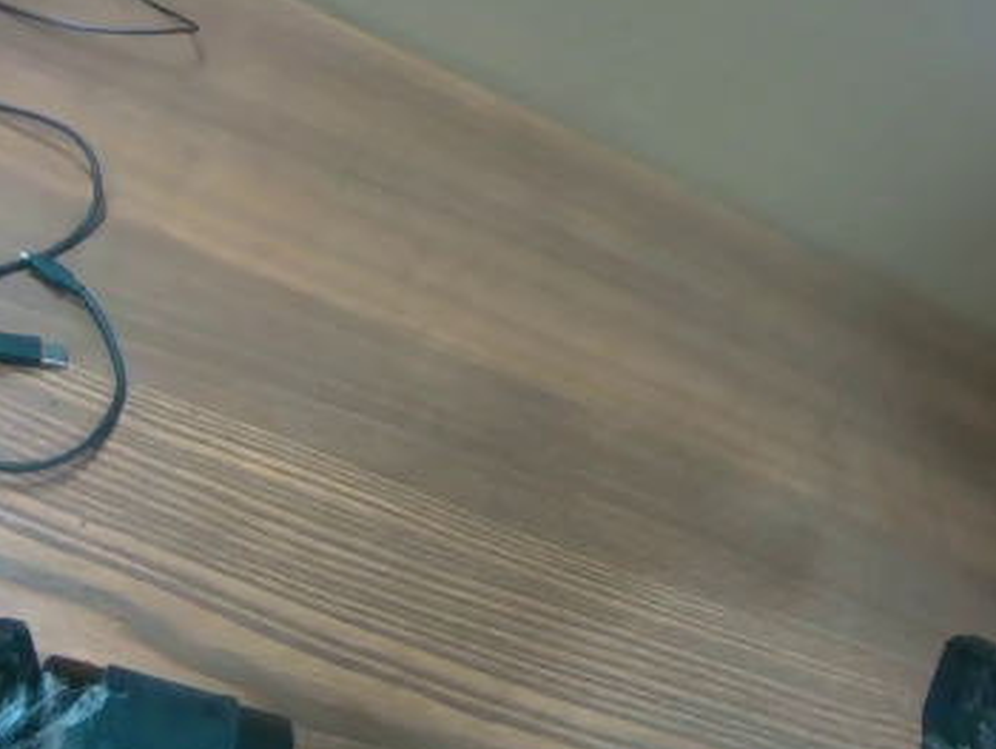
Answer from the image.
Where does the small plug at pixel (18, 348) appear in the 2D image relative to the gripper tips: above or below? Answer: above
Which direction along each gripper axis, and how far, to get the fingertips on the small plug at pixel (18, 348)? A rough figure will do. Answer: 9 inches left, 5 inches down and 13 inches forward
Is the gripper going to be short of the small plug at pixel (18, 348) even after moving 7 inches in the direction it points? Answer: yes
